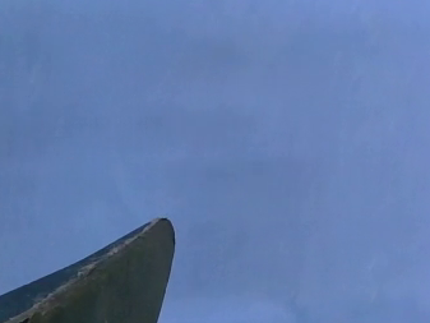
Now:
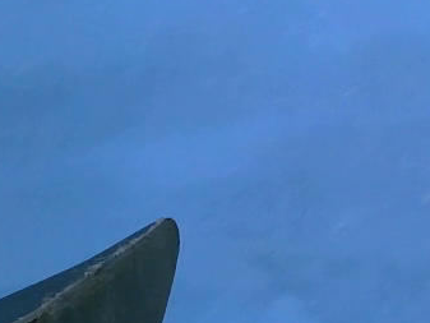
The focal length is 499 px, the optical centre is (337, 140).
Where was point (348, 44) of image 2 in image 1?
[397, 73]
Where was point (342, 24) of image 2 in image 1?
[392, 52]
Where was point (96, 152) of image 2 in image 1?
[110, 176]
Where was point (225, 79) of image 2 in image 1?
[262, 102]
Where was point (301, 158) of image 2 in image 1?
[336, 194]
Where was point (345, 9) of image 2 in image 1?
[397, 35]
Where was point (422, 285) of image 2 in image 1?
out of view
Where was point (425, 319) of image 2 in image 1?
out of view
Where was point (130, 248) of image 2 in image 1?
on the gripper
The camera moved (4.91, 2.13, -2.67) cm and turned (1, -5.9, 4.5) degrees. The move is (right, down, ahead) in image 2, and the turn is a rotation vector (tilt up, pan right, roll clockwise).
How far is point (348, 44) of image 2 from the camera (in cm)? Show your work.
Same point in image 1: (397, 73)
Lens distortion: small
With the camera's turn undone = (397, 73) rotated by (-1, 5.9, -4.5) degrees = (444, 74)
Disparity in x = 444 - 348 = 96 px
Pixels from centre = 444 - 337 = 107 px
Depth = (focal length * move right - pixels from centre * move ahead) / disparity = (499 * 4.91 - 107 * (-2.67)) / 96 = (2450.09 - (-285.69)) / 96 = 2735.78 / 96 = 28.5 cm
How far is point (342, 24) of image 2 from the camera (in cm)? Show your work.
Same point in image 1: (392, 52)
Lens distortion: small
With the camera's turn undone = (392, 52) rotated by (-1, 5.9, -4.5) degrees = (438, 53)
Disparity in x = 438 - 342 = 96 px
Pixels from centre = 438 - 337 = 101 px
Depth = (focal length * move right - pixels from centre * move ahead) / disparity = (499 * 4.91 - 101 * (-2.67)) / 96 = (2450.09 - (-269.67)) / 96 = 2719.76 / 96 = 28.3 cm
